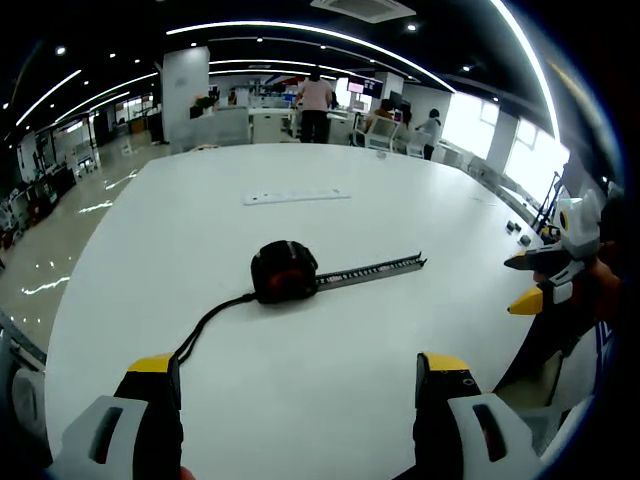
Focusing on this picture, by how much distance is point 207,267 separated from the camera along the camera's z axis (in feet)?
1.083

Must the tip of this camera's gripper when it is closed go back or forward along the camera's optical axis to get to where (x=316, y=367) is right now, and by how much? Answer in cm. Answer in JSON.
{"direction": "forward", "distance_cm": 11.7}

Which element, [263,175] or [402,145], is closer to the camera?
[263,175]

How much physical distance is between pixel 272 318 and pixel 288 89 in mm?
6727

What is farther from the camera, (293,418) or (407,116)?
(407,116)

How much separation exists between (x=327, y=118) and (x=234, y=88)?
4.048 metres

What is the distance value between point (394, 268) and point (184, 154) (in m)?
0.987

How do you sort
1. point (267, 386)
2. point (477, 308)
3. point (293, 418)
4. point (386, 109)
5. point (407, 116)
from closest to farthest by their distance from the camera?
point (293, 418) < point (267, 386) < point (477, 308) < point (386, 109) < point (407, 116)

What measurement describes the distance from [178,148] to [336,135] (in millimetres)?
3253

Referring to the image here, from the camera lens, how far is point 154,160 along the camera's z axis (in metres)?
0.756

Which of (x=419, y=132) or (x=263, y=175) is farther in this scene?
(x=419, y=132)

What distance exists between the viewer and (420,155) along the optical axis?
11.142 feet

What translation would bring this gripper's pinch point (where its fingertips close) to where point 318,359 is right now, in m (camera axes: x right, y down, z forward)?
(0.012, 0.073, 0.125)

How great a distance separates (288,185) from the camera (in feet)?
1.929

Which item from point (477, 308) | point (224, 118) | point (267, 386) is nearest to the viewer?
point (267, 386)

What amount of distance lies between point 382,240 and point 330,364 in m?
0.296

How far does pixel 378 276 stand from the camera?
34.9 centimetres

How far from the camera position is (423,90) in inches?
179.71

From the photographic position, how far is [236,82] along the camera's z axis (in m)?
4.514

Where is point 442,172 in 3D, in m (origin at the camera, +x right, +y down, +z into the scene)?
(0.904, -0.540, 1.118)

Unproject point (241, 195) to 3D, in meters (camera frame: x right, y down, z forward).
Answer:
(-0.169, -0.152, 0.520)

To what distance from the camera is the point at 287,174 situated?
0.652 metres

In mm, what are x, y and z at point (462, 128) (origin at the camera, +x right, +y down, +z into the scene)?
(4376, -3513, 3921)

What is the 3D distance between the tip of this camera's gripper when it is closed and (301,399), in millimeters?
137

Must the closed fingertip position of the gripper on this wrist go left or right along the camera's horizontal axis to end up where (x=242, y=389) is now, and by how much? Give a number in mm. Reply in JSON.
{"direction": "left", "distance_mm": 77}

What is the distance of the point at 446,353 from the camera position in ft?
0.815

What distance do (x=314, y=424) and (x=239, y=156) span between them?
88.3cm
